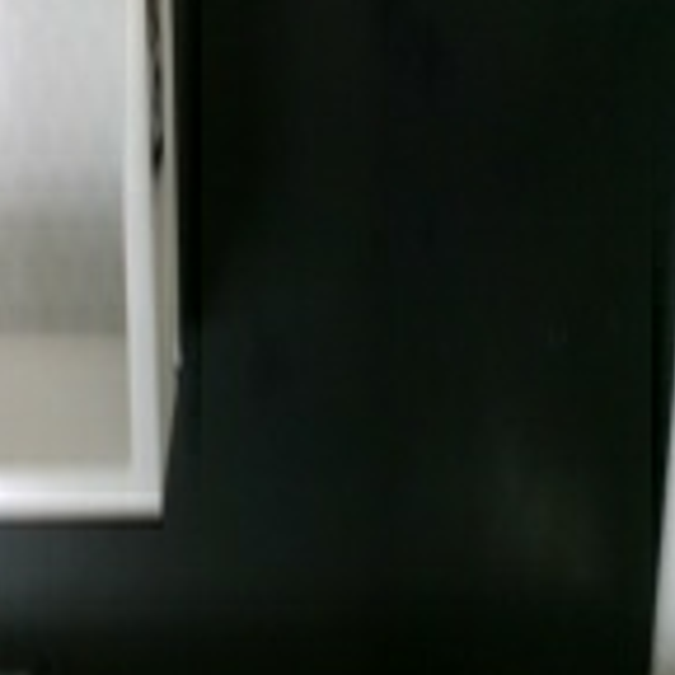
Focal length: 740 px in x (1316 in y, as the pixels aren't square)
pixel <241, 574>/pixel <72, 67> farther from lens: pixel <241, 574>
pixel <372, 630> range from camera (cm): 19.5
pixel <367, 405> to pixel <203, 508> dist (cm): 4.3
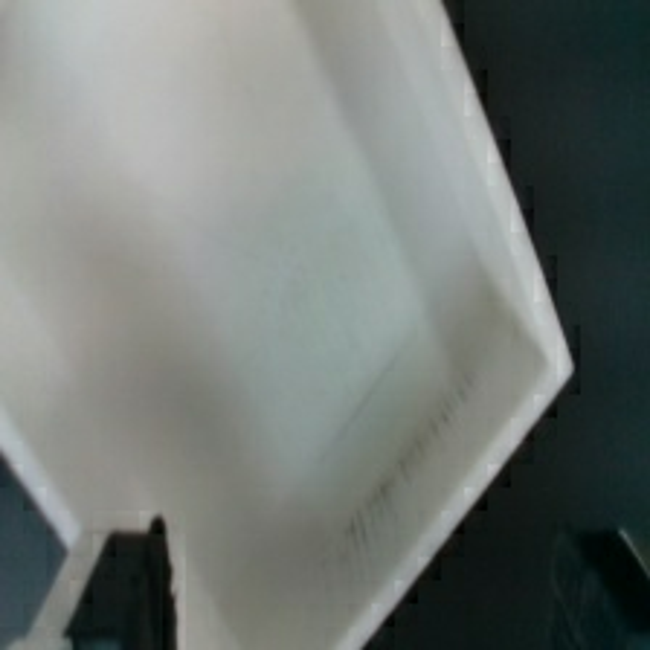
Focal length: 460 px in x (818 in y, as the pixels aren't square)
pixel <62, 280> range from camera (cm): 11.8
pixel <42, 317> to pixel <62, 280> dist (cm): 0.8
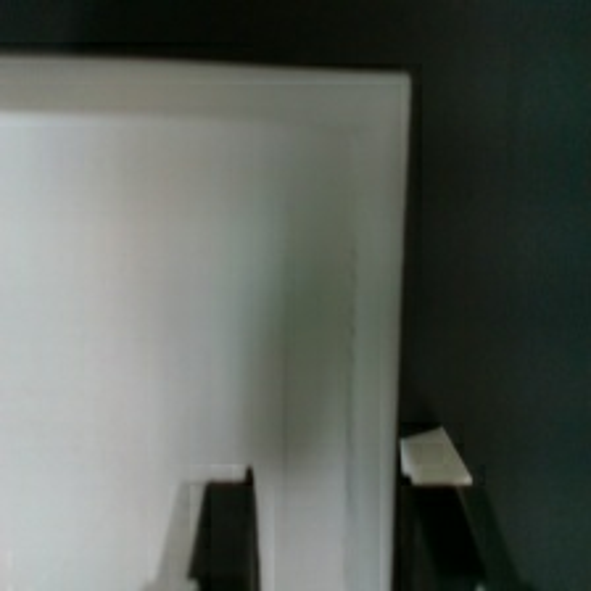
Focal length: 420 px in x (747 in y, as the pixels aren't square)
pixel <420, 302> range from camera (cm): 18.9
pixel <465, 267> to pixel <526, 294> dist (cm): 3.0
